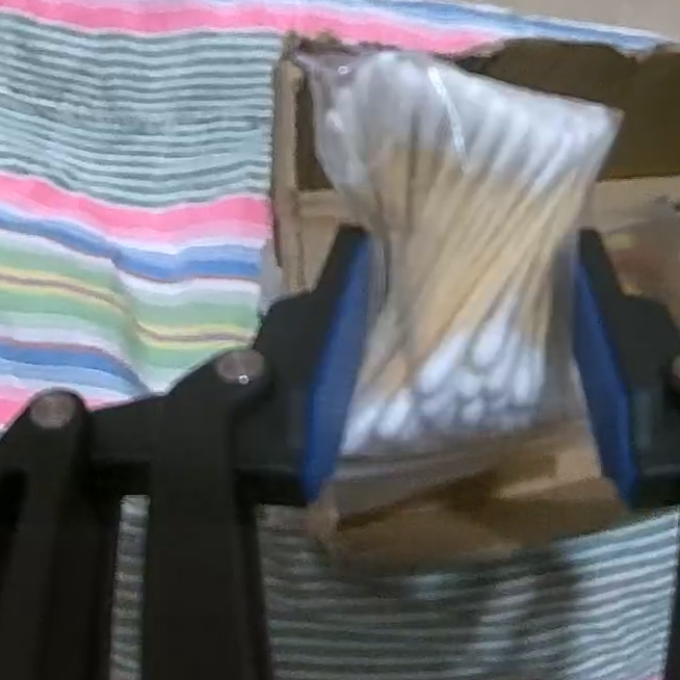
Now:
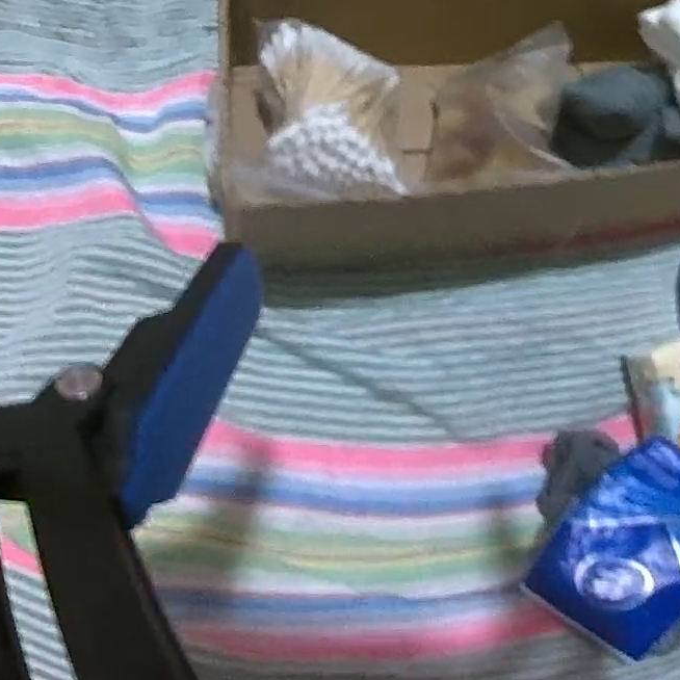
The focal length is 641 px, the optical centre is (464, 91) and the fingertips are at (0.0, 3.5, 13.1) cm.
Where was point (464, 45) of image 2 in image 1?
[623, 158]
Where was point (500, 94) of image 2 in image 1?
out of view
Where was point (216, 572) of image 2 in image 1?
out of view
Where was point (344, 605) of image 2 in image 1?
out of view
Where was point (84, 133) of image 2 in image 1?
[75, 288]
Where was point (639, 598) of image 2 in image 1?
out of view
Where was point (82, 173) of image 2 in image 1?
[72, 358]
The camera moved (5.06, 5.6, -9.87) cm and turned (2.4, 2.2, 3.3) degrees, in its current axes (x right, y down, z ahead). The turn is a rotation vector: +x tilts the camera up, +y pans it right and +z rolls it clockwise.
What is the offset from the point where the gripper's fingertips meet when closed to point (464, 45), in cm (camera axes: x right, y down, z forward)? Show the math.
Match in image 1: (623, 158)
Lens distortion: small
Corrected for the turn = (623, 158) rotated by (-2.4, -2.2, -3.3) degrees = (602, 176)
Shift in x = 602 − 464 = 138 px
Pixels from centre = 602 − 464 = 138 px
Depth = (focal length × move right − pixels from centre × move ahead) / shift = (641 × 5.06 − 138 × (-9.87)) / 138 = (3243.46 − (-1362.06)) / 138 = 4605.52 / 138 = 33.4 cm
Right of the camera = (x − centre x) × depth / focal length = (464 − 464) × 33.4 / 641 = 0.0 cm
Down from the camera = (y − centre y) × depth / focal length = (45 − 91) × 33.4 / 641 = -2.4 cm
From the fingertips = (right, down, depth) − fingertips = (0.0, -2.4, 33.4) − (0.0, 3.5, 13.1) = (0.0, -5.9, 20.3) cm
Between the fingers? no
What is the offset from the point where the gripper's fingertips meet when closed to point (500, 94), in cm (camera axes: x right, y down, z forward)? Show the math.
Match in image 1: out of view, so can't triangulate
Depth ≈ 26.7 cm
Right of the camera = (x − centre x) × depth / focal length = (500 − 464) × 26.7 / 641 = 1.5 cm
Down from the camera = (y − centre y) × depth / focal length = (94 − 91) × 26.7 / 641 = 0.1 cm
From the fingertips = (right, down, depth) − fingertips = (1.5, 0.1, 26.7) − (0.0, 3.5, 13.1) = (1.5, -3.4, 13.6) cm
Between the fingers? no
